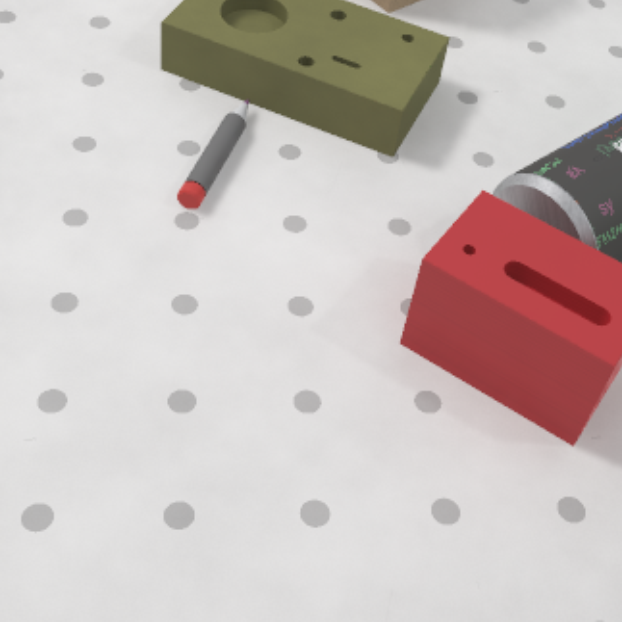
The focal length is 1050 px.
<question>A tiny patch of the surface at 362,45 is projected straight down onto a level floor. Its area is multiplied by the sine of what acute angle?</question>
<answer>90°</answer>
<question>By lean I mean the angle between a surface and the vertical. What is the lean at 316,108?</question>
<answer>0°</answer>
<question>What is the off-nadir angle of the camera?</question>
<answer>40°</answer>
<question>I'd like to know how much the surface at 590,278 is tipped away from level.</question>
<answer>0°</answer>
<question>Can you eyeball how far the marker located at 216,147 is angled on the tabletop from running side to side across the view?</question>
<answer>72°</answer>
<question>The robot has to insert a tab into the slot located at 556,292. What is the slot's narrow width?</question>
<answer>1 centimetre</answer>
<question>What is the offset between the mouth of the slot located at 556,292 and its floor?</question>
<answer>1 centimetre</answer>
